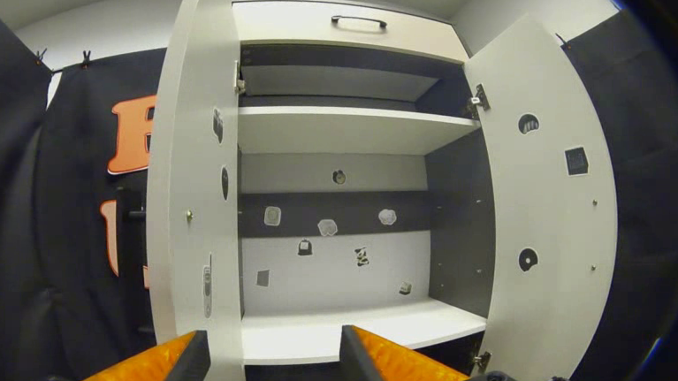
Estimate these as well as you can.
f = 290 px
Prompt: Compare the depth of the spot at pixel [298, 41] and the spot at pixel [382, 292]. Which is farther?
Response: spot at pixel [382, 292]

Prompt: So how far away from us is the spot at pixel [150, 81] in this picture? Report lengths in cm. Number only.
Response: 77.0

Prompt: I'm trying to tell which is farther from the camera, the spot at pixel [72, 214] or the spot at pixel [151, 85].
Response: spot at pixel [151, 85]

Prompt: distance from camera to the spot at pixel [34, 251]? Report lengths in cm. Number only.
Response: 44.3

Prompt: I need the actual distance from the spot at pixel [34, 251] to the spot at pixel [298, 41], not the on-screen one. Report lengths in cm. Number only.
Response: 98.2

Prompt: Depth reading at the spot at pixel [70, 135]? Report lengths in cm. Number only.
Response: 61.2

